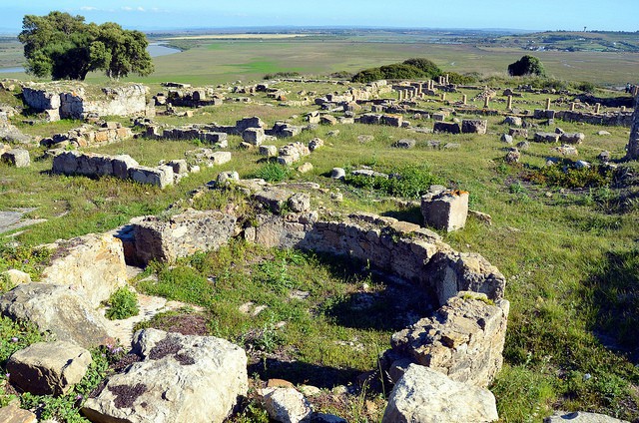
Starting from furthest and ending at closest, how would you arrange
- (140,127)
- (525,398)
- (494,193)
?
1. (140,127)
2. (494,193)
3. (525,398)

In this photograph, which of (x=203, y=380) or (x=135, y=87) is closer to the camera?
(x=203, y=380)

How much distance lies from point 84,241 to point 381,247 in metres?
5.41

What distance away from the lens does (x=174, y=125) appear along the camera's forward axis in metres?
24.5

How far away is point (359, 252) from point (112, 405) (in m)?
6.13

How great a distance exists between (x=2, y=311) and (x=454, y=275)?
6281 millimetres

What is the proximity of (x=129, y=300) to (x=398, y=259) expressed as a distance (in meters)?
4.78

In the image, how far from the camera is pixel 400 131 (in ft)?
74.6

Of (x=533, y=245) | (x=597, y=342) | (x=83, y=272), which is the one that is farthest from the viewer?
(x=533, y=245)

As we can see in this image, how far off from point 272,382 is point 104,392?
186 cm

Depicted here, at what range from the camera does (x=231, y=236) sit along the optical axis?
1057cm

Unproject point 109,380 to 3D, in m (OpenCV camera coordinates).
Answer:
(-2.02, 1.63, 4.74)

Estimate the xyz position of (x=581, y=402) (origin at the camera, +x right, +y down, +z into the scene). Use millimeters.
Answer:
(3054, 2228, 5746)

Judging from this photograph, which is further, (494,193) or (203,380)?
(494,193)

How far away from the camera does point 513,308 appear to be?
767 centimetres

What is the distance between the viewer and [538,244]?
980 centimetres

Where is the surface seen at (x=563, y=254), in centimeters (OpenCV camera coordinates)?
(459, 82, 927)

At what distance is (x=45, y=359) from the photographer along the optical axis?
4.79 m

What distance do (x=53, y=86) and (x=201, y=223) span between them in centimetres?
2109

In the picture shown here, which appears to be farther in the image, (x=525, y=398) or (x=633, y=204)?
(x=633, y=204)

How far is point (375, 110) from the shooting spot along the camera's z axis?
29391mm

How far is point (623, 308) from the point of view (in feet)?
24.7

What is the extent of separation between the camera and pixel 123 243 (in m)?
10.0
